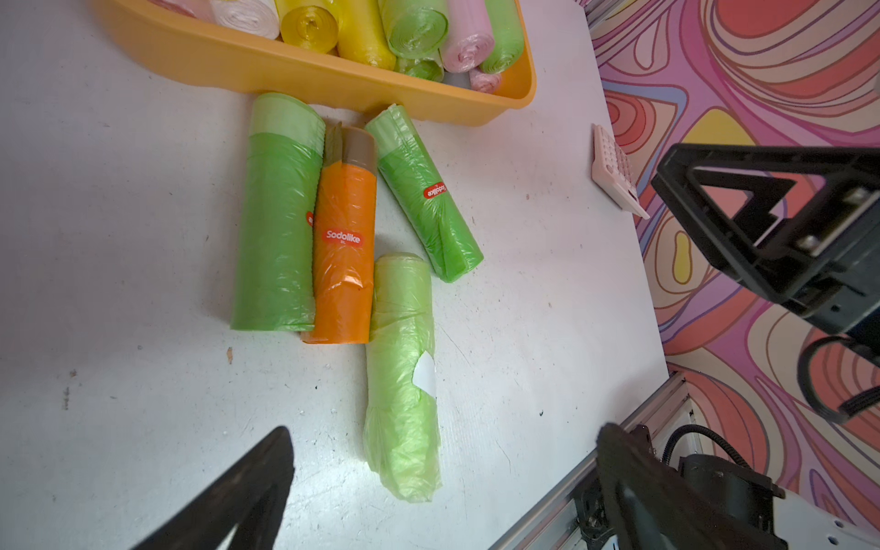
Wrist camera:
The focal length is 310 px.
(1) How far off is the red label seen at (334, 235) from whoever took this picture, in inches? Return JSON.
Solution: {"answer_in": 8}
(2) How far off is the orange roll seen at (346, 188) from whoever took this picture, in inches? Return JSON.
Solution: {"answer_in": 8}
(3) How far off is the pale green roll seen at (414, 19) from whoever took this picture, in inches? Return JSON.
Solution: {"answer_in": 9}
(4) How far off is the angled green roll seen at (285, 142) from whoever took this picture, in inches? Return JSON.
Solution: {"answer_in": 8}
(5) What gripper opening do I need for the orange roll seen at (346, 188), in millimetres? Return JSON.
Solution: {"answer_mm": 40}
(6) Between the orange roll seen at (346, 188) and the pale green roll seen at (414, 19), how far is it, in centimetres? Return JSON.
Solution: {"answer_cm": 12}
